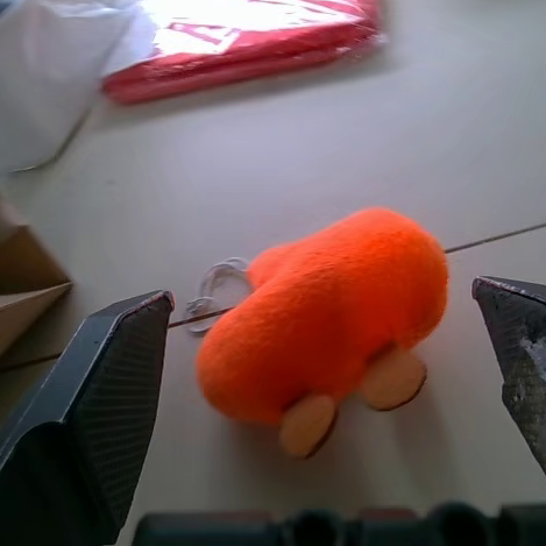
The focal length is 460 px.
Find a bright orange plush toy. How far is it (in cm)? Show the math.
Pixel: (324, 304)
Endpoints: (275, 425), (403, 217)
Span in the image = sqrt((403 - 275)**2 + (425 - 217)**2) = 244 px
True span ~ 8.5 cm
Depth = focal length * true span / span in the image = 460 * 8.5 / 244 = 16.0 cm
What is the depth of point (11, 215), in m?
0.226
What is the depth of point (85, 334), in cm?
7.6
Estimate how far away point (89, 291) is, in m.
0.253
